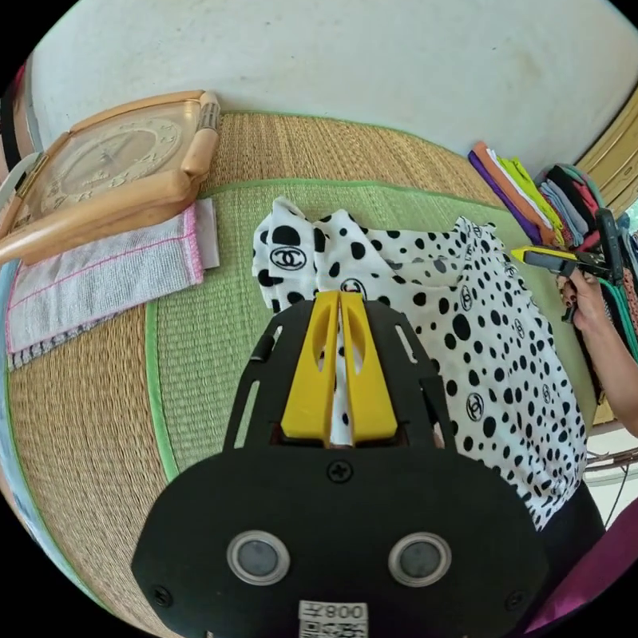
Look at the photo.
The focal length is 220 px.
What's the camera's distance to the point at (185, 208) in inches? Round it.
9
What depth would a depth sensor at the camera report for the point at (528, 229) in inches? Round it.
20
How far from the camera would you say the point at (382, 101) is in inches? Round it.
16
